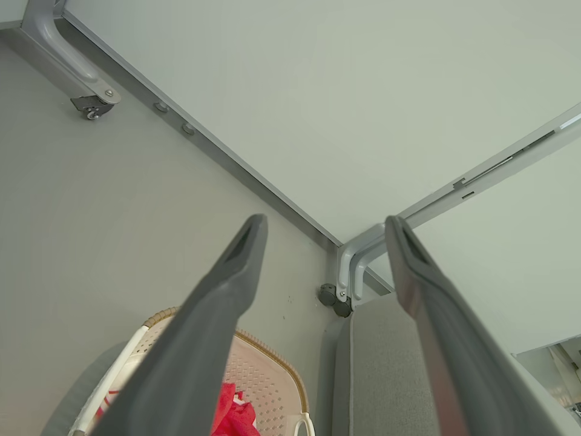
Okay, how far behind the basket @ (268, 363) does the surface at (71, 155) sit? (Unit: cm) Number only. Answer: 12.0
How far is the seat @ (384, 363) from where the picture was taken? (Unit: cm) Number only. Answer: 60.4
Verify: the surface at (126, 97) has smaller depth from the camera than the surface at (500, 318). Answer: yes
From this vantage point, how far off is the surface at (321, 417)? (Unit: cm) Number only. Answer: 68.5
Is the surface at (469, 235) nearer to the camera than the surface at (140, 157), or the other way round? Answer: surface at (140, 157)
